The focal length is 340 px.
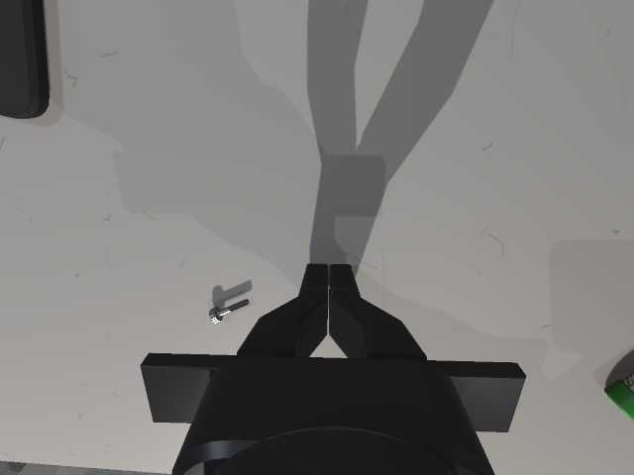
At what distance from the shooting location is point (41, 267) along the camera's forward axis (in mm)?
159

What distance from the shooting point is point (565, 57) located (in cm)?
12.3

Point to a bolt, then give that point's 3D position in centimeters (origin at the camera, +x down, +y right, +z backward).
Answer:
(219, 313), at (3.6, -4.6, -16.1)

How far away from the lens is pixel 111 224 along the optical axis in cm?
15.0

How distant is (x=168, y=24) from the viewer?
12.1 centimetres

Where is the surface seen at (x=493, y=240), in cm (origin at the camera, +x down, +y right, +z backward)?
(0.2, 7.8, -15.0)

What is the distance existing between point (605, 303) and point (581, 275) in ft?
0.070

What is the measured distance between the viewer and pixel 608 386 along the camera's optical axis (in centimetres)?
17.7

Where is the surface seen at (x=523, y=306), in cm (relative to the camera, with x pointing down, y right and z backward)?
(3.3, 9.9, -16.3)

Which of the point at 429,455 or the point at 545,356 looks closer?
the point at 429,455

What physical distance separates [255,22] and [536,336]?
188mm

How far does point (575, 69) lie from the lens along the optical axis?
0.408ft

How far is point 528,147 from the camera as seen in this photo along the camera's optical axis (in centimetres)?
13.5

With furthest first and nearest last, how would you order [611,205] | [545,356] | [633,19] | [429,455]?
1. [545,356]
2. [611,205]
3. [633,19]
4. [429,455]

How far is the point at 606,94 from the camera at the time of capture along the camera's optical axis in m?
0.127

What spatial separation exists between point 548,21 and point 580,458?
236 mm

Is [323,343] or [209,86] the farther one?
[323,343]

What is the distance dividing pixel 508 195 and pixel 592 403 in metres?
0.136
